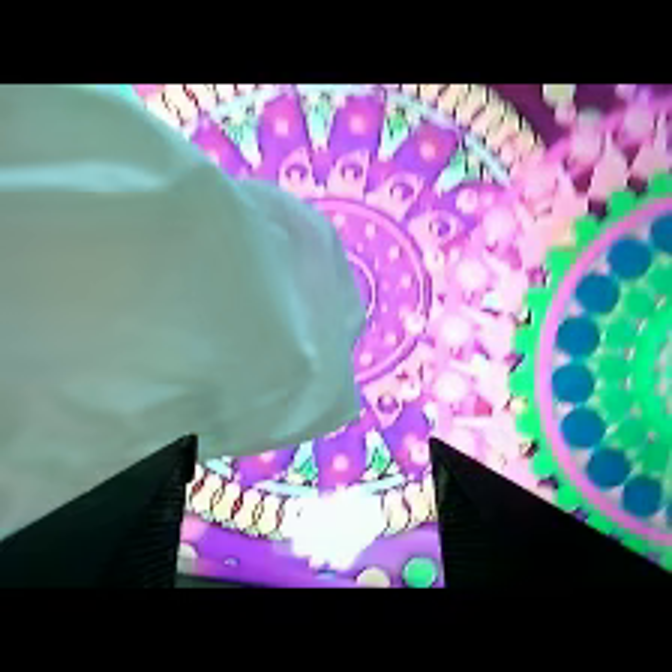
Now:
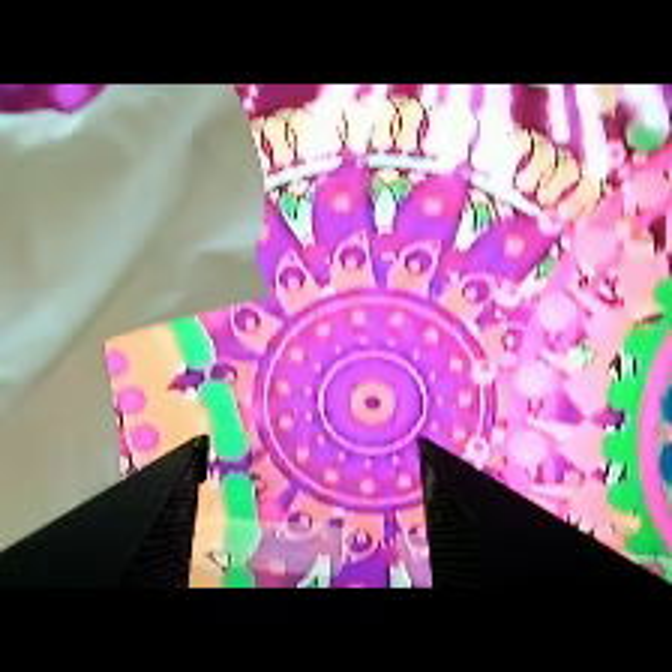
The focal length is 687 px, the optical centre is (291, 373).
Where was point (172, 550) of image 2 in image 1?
on the gripper
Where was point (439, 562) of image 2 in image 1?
on the gripper
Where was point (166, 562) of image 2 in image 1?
on the gripper
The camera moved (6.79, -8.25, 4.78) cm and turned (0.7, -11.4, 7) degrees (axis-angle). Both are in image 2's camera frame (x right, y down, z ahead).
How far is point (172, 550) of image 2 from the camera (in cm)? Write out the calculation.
In image 1: it moves with the camera, so can't triangulate
Depth by eye: about 13.9 cm
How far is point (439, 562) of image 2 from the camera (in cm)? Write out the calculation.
In image 1: it moves with the camera, so can't triangulate
Depth by eye: about 14.8 cm
